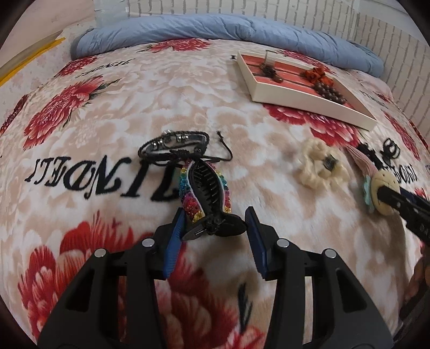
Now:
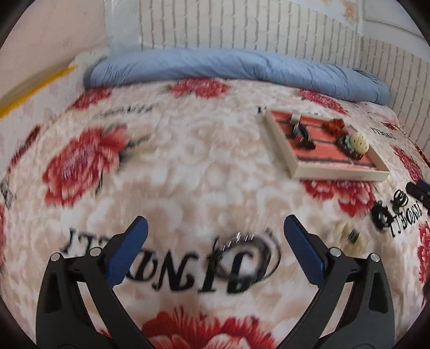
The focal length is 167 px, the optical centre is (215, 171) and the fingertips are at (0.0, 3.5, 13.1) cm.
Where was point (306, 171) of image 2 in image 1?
[268, 92]
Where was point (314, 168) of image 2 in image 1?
[277, 88]
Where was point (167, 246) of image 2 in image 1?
[105, 154]
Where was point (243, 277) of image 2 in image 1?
[175, 183]
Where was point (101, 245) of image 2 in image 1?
[55, 164]
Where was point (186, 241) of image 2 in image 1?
[124, 148]
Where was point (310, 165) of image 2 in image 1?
[272, 85]
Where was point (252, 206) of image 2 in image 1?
[201, 119]
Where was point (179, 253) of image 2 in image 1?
[114, 159]
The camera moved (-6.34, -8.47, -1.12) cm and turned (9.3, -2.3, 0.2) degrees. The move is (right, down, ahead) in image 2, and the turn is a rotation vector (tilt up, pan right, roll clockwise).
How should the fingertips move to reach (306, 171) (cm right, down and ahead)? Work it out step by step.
Match in image 1: (268, 92)
Lens distortion: too large to triangulate
Depth ≈ 25.3 cm
Right of the camera ≈ 15.5 cm
Down from the camera ≈ 0.1 cm
From the fingertips = (right, down, depth) − fingertips = (15.5, 0.1, 25.3) − (0.0, 3.5, 13.1) = (15.5, -3.4, 12.2) cm
If I closed now, would that point be between the fingertips? no
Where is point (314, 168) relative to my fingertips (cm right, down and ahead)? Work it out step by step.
Match in image 1: (277, 88)
Lens distortion: too large to triangulate
Depth ≈ 24.7 cm
Right of the camera ≈ 16.9 cm
Down from the camera ≈ -0.4 cm
From the fingertips = (right, down, depth) − fingertips = (16.9, -0.4, 24.7) − (0.0, 3.5, 13.1) = (16.9, -3.9, 11.6) cm
If I closed now, would that point be between the fingertips? no
